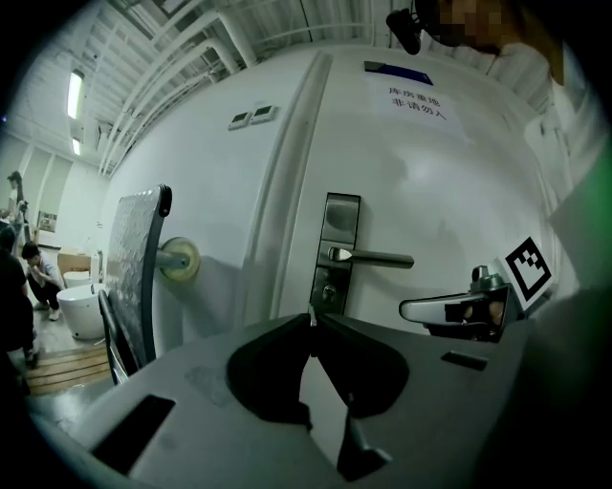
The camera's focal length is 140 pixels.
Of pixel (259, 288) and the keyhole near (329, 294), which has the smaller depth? The keyhole near (329, 294)
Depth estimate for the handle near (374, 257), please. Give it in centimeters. 20.1 centimeters
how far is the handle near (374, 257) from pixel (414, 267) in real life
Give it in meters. 0.118 meters
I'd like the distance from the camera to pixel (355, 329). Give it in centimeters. 7.3 centimeters
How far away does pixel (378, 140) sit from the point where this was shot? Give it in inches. 11.2 inches
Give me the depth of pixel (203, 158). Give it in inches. 17.6 inches
